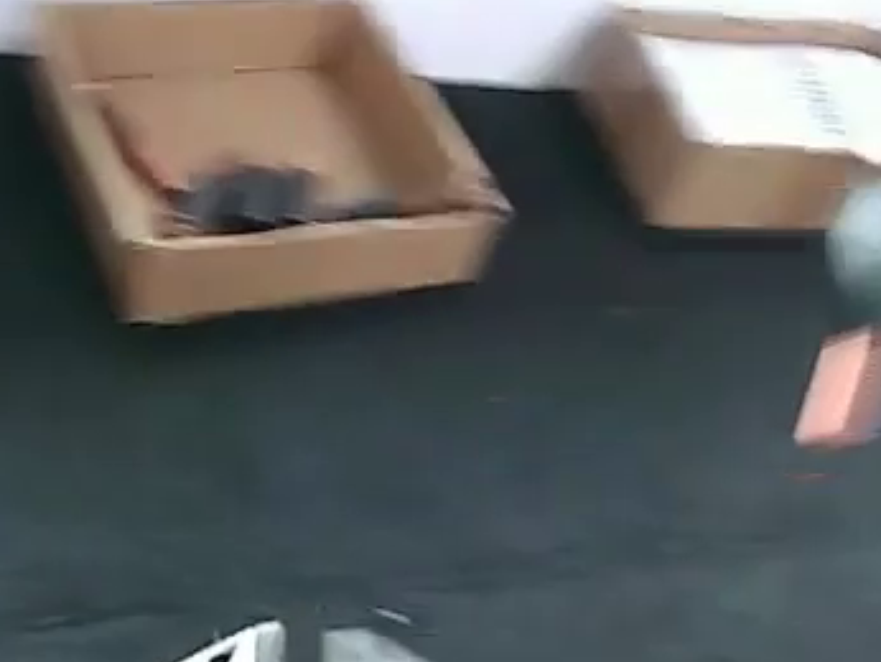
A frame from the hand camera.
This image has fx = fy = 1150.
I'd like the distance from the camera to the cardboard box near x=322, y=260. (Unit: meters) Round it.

0.44

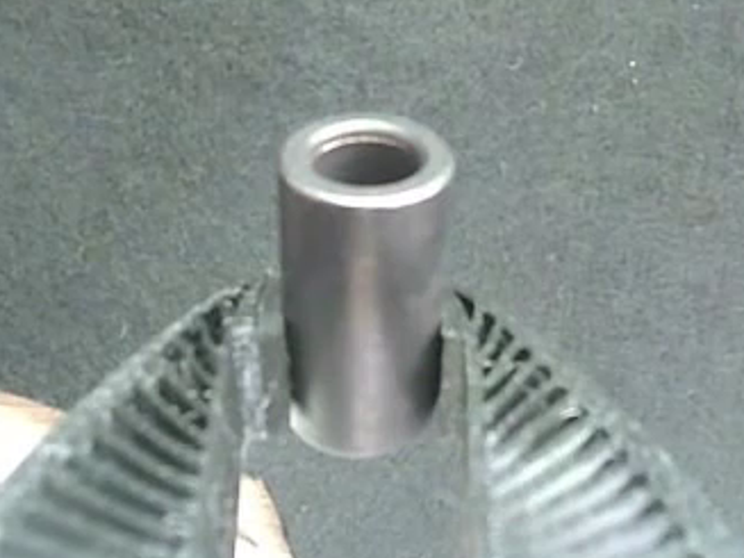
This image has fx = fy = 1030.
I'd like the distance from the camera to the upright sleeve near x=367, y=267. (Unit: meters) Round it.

0.11

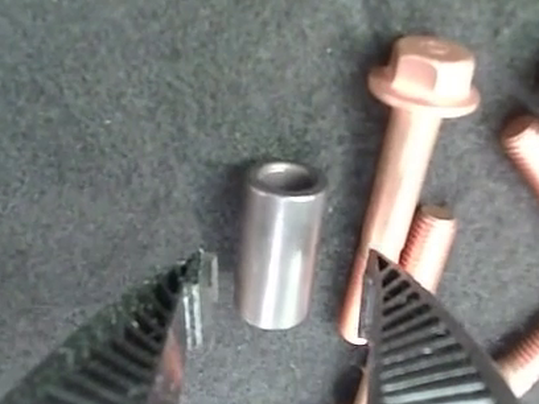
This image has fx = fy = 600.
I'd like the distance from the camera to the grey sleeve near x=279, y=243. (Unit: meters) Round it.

0.13

